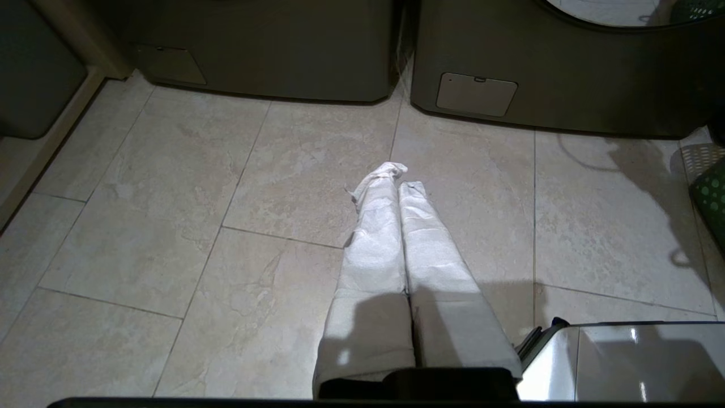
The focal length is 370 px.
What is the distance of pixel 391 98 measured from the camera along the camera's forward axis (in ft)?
3.30

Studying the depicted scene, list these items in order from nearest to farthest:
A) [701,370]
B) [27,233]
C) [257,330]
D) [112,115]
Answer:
[701,370] → [257,330] → [27,233] → [112,115]

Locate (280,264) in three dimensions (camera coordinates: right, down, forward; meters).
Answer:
(-0.180, 0.122, 0.807)

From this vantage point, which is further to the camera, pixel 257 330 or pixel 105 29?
pixel 105 29

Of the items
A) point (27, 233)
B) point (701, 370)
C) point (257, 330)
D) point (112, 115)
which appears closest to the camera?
point (701, 370)

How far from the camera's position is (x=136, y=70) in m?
1.09

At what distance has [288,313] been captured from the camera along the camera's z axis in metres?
0.76

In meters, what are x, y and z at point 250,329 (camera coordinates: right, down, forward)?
(-0.227, 0.246, 0.746)

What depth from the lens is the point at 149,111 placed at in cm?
102.2

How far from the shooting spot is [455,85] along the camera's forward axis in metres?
0.85

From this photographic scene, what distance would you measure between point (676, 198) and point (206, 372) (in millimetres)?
1084

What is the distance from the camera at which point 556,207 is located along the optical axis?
834mm

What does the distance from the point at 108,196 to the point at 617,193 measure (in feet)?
4.00

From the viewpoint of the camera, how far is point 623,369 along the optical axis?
0.44 metres

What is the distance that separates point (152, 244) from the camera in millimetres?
842

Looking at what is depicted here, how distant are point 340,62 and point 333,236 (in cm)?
40.5

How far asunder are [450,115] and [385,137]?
185 mm

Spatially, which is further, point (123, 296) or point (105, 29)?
point (105, 29)

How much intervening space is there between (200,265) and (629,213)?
0.97 m

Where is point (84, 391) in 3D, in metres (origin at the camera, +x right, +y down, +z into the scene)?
(-0.538, 0.354, 0.706)

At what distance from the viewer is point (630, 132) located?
0.88 m

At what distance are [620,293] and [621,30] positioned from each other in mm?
503

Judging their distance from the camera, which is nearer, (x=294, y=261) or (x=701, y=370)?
(x=701, y=370)
